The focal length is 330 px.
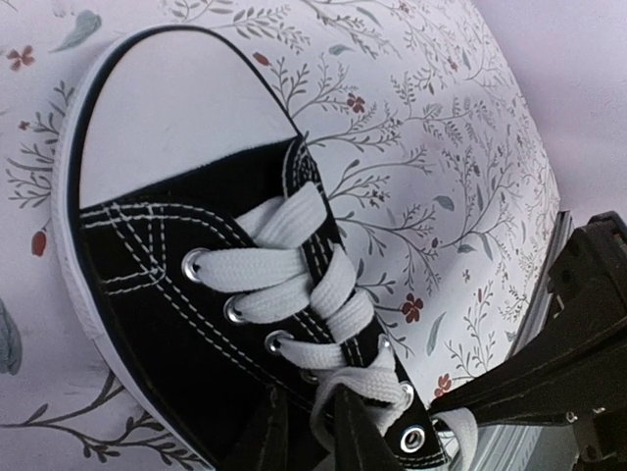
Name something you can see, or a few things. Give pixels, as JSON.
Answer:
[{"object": "white lace", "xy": [319, 422]}]

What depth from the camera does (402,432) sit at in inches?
3.51

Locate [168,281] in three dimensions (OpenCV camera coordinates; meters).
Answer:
(-0.036, 0.013, 0.079)

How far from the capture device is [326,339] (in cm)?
8.9

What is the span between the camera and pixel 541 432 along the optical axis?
295mm

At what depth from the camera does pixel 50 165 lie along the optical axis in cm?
9.1

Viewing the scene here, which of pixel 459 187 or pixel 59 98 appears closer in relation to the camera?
pixel 59 98

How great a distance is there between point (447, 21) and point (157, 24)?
33.5cm

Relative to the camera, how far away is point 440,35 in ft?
0.947

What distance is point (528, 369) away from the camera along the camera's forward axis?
8.8 centimetres

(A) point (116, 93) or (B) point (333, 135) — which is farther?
(B) point (333, 135)

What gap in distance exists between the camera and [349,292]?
8.9 centimetres

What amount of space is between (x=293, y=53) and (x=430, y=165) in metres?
0.119

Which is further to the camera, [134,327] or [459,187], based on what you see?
[459,187]

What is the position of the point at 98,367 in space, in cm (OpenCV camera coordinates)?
(-7.1, 4.6, 9.0)

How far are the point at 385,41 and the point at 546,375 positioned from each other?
0.235 m

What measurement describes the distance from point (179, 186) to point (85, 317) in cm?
4.6

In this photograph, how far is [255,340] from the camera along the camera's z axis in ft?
0.295
